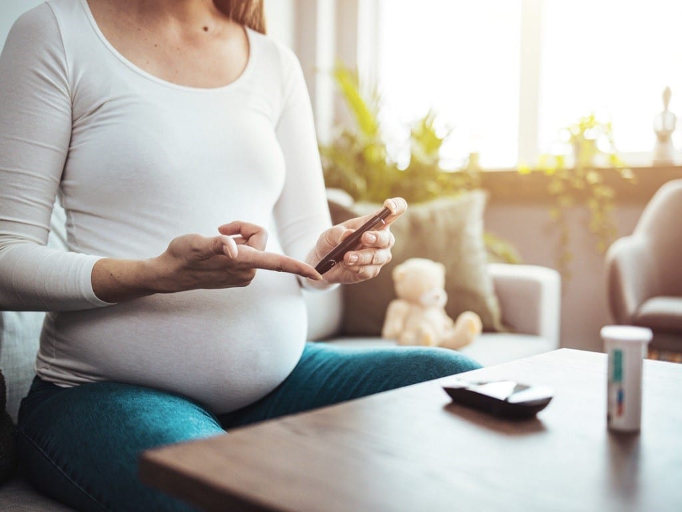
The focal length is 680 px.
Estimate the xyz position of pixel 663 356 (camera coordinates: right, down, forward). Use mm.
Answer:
(1158, 361, 2453)

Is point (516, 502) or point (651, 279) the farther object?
point (651, 279)

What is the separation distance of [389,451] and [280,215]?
727 mm

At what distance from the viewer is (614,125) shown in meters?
3.08

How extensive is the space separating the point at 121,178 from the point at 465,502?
26.9 inches

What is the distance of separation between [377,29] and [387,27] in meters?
0.07

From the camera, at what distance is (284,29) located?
10.7ft

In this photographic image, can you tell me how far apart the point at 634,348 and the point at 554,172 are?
101 inches

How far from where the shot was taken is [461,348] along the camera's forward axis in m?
1.93

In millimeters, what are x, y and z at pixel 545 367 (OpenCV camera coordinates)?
(261, 142, 873)

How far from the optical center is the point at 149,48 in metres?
1.05

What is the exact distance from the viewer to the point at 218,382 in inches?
36.2

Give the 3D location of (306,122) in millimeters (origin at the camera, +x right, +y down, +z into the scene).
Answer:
(-63, -241, 1231)

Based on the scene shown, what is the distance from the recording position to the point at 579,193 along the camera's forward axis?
302 cm

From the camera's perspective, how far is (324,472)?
49 centimetres

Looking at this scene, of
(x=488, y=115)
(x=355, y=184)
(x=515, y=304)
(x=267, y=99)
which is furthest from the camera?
(x=488, y=115)

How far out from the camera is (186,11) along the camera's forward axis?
1.12 m

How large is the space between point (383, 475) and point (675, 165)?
2706mm

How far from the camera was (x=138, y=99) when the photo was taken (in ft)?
3.24

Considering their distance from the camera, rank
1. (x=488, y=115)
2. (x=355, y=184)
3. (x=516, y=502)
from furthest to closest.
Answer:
(x=488, y=115) > (x=355, y=184) > (x=516, y=502)

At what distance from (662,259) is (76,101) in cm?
236

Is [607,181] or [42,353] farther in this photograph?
[607,181]

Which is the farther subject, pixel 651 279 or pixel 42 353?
pixel 651 279
